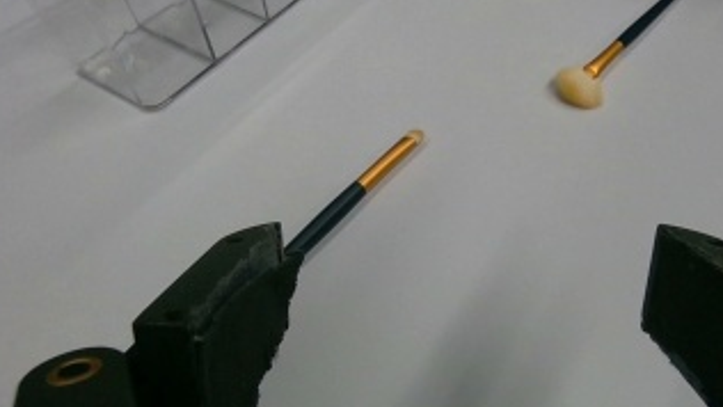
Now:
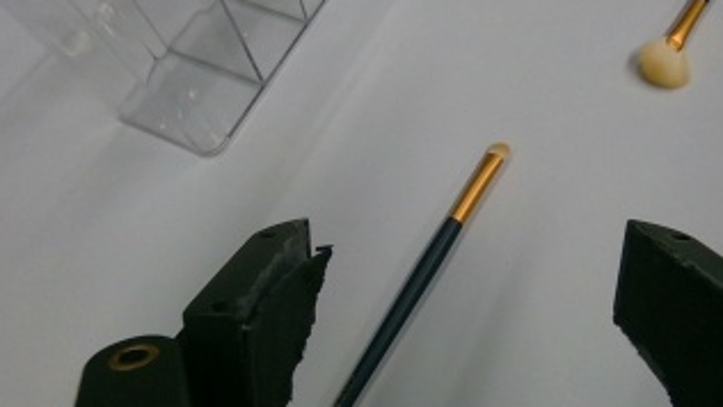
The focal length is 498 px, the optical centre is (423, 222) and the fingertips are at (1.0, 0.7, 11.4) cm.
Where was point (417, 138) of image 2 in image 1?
[343, 119]
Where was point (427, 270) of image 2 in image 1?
[321, 224]
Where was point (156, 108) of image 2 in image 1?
[114, 69]
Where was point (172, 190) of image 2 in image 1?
[107, 135]
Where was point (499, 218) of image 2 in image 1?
[406, 192]
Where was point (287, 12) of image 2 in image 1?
[253, 11]
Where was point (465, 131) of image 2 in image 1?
[388, 117]
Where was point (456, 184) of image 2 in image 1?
[372, 158]
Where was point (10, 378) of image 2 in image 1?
out of view
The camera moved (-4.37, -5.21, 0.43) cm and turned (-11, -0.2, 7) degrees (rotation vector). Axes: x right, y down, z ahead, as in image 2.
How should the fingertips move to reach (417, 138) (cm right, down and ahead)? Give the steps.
In image 1: (343, 119)
Lens distortion: small
Corrected for the turn = (343, 119) rotated by (11, 0.2, -7) degrees = (321, 26)
Parallax in y = 26 - 138 = -112 px
Pixels from centre = 26 - 222 = -196 px
Depth = (focal length × move down - pixels from centre × move ahead) / parallax = (498 × (-5.21) - (-196) × 0.43) / (-112) = (-2594.58 - (-84.28)) / (-112) = -2510.3 / (-112) = 22.4 cm
Right of the camera = (x - centre x) × depth / focal length = (417 - 423) × 22.4 / 498 = -0.3 cm
Down from the camera = (y - centre y) × depth / focal length = (138 - 222) × 22.4 / 498 = -3.8 cm
From the fingertips = (right, down, depth) - fingertips = (-0.3, -3.8, 22.4) - (1.0, 0.7, 11.4) = (-1.3, -4.5, 11.0) cm
Is that point where the fingertips would close? no
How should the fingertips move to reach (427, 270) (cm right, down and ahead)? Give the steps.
In image 1: (321, 224)
Lens distortion: small
Corrected for the turn = (321, 224) rotated by (11, 0.2, -7) degrees = (316, 140)
Parallax in y = 140 - 270 = -130 px
Pixels from centre = 140 - 222 = -82 px
Depth = (focal length × move down - pixels from centre × move ahead) / parallax = (498 × (-5.21) - (-82) × 0.43) / (-130) = (-2594.58 - (-35.26)) / (-130) = -2559.32 / (-130) = 19.7 cm
Right of the camera = (x - centre x) × depth / focal length = (427 - 423) × 19.7 / 498 = 0.2 cm
Down from the camera = (y - centre y) × depth / focal length = (270 - 222) × 19.7 / 498 = 1.9 cm
From the fingertips = (right, down, depth) - fingertips = (0.2, 1.9, 19.7) - (1.0, 0.7, 11.4) = (-0.8, 1.2, 8.3) cm
Is that point where the fingertips would close? no
